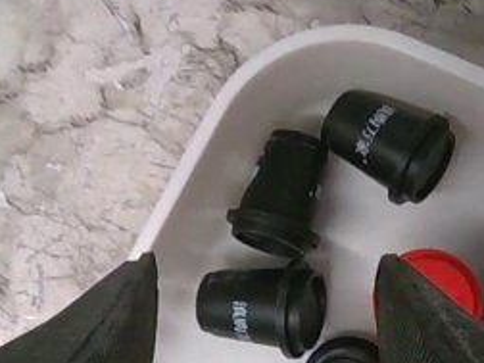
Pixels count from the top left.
Checking: how far is the black pod at x=275, y=308 from my camera right now, in cm? Answer in JSON. Answer: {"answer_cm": 27.0}
The black coffee capsule at x=402, y=145: how long, in cm? Answer in JSON. Answer: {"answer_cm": 4.7}
Find the true width of the black coffee capsule at x=402, y=145. Answer in cm. Answer in JSON. Answer: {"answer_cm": 3.0}
How far into the scene is the black coffee capsule at x=402, y=145, counting from the camera, in cm? Answer in JSON. Answer: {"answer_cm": 27.1}
